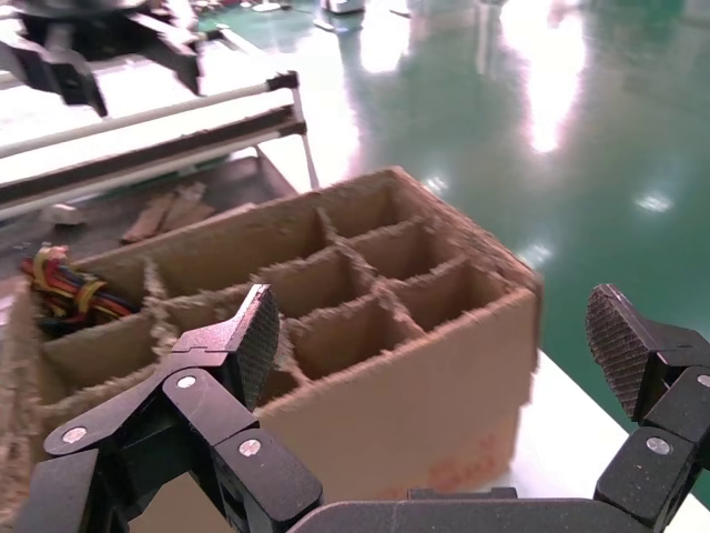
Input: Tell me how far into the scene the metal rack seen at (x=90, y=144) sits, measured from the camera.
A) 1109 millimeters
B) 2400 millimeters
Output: A)
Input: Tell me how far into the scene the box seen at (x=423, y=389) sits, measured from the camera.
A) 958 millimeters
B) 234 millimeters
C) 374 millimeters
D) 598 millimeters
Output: C)
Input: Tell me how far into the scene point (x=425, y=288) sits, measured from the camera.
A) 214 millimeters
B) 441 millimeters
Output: B)
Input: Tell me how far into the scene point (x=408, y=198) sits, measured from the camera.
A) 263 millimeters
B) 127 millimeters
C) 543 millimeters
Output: C)
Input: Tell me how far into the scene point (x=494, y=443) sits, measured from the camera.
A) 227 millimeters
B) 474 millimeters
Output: B)
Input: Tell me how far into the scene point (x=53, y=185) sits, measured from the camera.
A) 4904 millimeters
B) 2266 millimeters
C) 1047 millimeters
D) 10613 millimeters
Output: C)
